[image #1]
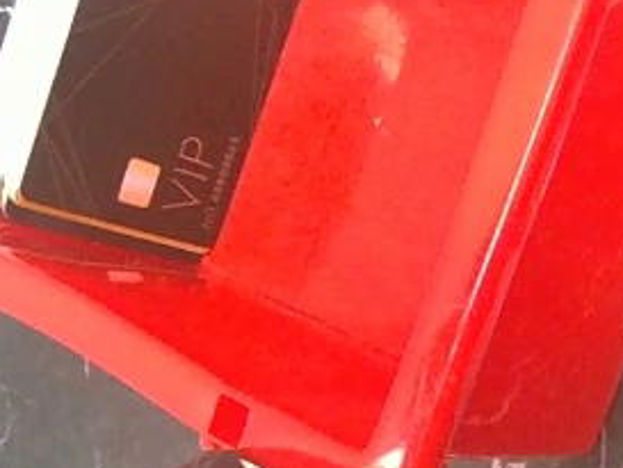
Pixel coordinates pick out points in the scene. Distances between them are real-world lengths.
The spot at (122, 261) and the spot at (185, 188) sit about 3.1 centimetres from each other.
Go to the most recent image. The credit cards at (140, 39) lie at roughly 24.3 centimetres from the camera.
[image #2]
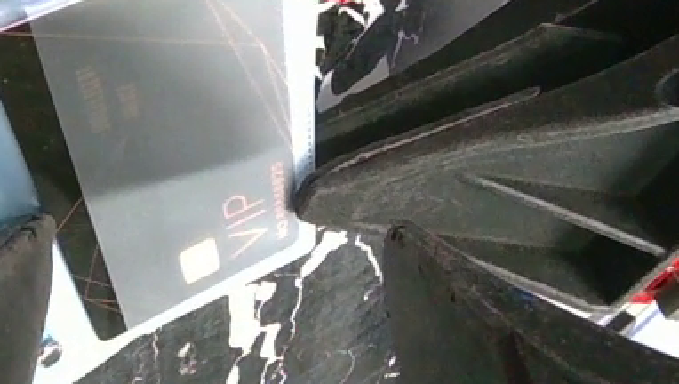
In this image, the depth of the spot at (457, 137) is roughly 16.6 centimetres.
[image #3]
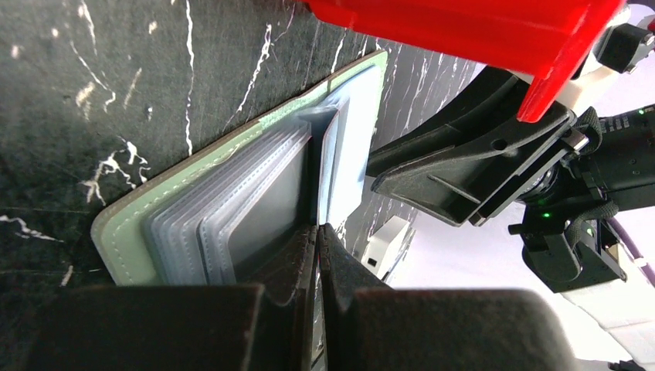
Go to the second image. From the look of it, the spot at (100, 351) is 17.6 centimetres from the camera.
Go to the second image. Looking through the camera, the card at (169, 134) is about 15.0 centimetres away.
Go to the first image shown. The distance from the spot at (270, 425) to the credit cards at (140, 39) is 12.3 centimetres.
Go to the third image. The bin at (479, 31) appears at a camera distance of 7.0 centimetres.
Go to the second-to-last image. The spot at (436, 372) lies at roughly 12.0 centimetres from the camera.
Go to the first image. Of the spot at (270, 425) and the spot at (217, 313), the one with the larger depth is the spot at (217, 313).
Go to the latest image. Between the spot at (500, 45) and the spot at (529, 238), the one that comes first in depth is the spot at (500, 45).
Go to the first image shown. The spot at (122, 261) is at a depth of 23.7 centimetres.
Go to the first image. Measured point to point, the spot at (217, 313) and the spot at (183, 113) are 6.1 centimetres apart.
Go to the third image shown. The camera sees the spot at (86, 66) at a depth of 6.1 centimetres.
